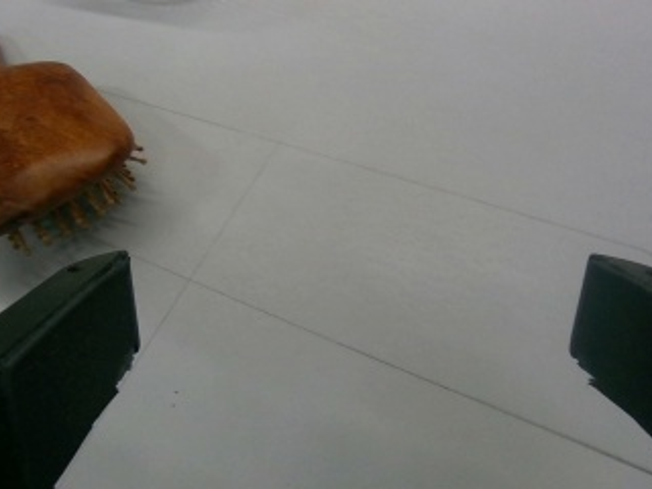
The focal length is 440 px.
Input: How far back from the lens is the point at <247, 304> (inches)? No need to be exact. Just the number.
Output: 8
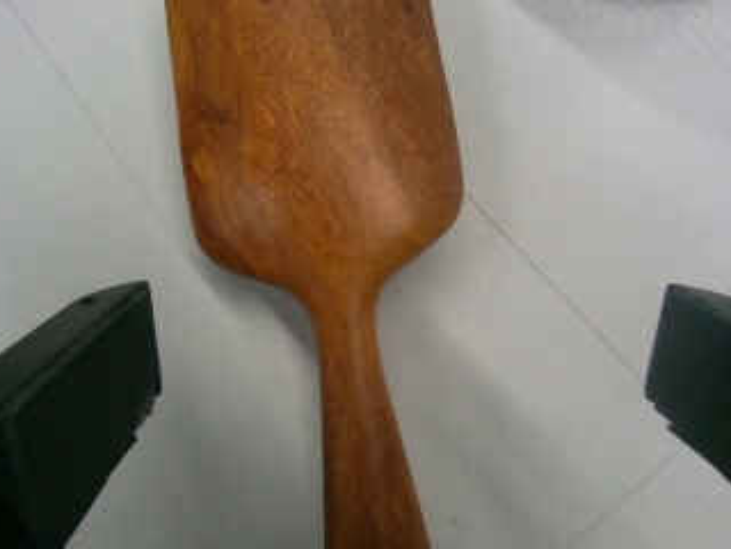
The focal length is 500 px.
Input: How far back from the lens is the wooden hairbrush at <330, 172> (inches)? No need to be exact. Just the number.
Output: 5
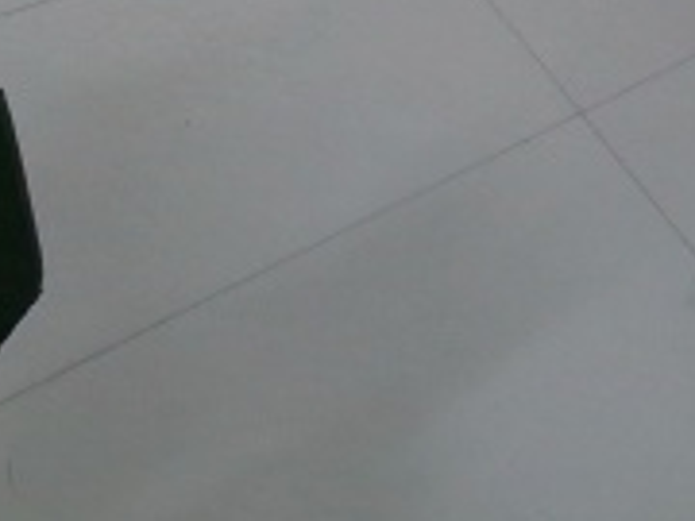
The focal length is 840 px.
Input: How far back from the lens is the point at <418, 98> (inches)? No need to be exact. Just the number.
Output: 8
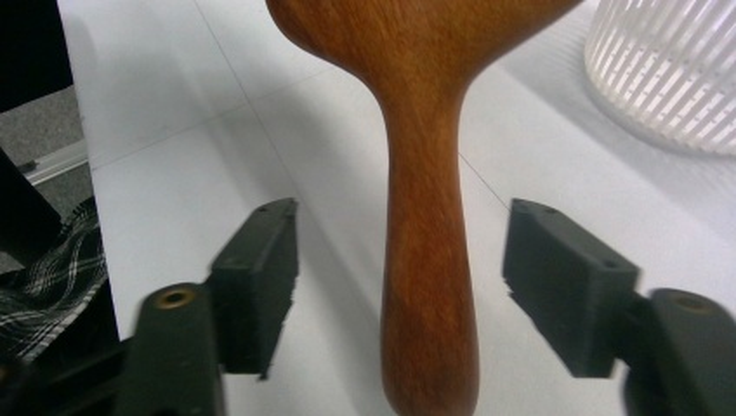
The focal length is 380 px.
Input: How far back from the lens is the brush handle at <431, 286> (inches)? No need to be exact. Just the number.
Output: 4
